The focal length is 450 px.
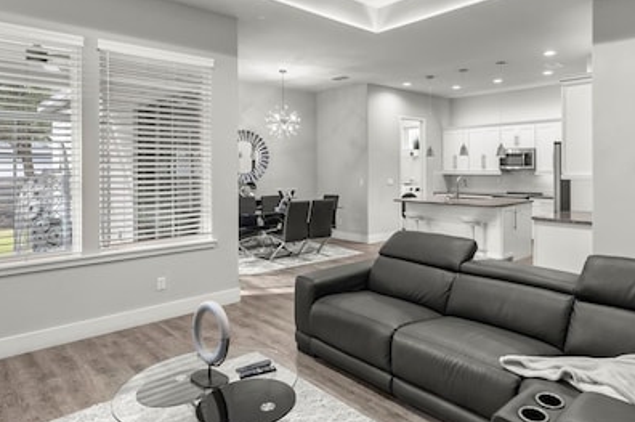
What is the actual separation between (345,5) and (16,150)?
3.18m

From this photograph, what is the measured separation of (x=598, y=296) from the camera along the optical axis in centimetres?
228

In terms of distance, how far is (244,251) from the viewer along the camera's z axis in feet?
25.9

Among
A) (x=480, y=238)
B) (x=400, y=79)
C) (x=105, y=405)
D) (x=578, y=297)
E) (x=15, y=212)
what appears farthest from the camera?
(x=400, y=79)

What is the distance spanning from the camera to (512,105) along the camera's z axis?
28.4 feet

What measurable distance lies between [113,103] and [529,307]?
147 inches

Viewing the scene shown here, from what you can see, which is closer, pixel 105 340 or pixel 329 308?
pixel 329 308

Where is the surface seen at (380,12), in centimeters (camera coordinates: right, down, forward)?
(74, -229, 493)

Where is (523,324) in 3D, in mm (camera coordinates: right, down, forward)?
(1211, 663, 2525)

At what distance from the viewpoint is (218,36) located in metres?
4.63

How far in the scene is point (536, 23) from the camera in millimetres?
4354

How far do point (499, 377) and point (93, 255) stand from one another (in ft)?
11.2

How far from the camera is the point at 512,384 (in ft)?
6.68

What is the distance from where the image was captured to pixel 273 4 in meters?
4.21

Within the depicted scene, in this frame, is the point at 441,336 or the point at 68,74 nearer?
the point at 441,336

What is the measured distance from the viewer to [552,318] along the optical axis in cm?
241

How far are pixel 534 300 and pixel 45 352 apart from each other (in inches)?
142

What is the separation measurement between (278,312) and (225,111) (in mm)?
2080

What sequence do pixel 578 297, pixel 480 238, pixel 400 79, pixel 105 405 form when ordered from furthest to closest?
pixel 400 79, pixel 480 238, pixel 105 405, pixel 578 297

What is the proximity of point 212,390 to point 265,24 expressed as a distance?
3845 mm

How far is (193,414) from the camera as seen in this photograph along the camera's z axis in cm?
216

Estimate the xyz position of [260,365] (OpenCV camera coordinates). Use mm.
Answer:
(-266, 783, 2491)

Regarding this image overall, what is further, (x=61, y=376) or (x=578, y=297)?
(x=61, y=376)
